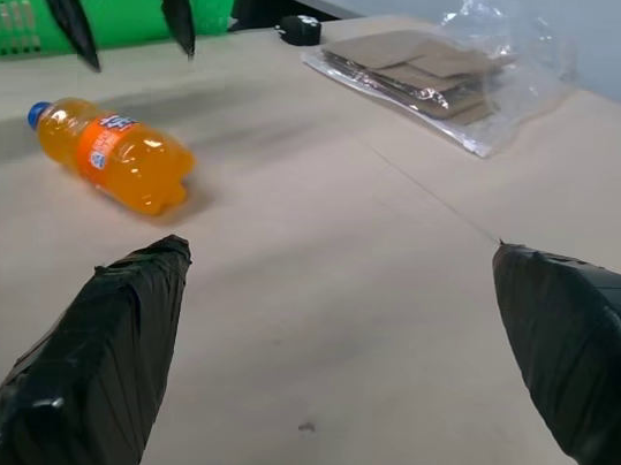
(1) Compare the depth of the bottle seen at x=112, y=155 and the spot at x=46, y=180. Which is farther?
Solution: The spot at x=46, y=180.
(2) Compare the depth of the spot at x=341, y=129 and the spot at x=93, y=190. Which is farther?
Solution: The spot at x=341, y=129.
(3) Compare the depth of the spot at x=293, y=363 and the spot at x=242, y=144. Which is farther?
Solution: The spot at x=242, y=144.
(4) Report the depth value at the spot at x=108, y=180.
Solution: 31.2 cm.
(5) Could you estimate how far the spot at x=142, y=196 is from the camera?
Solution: 31.1 cm.
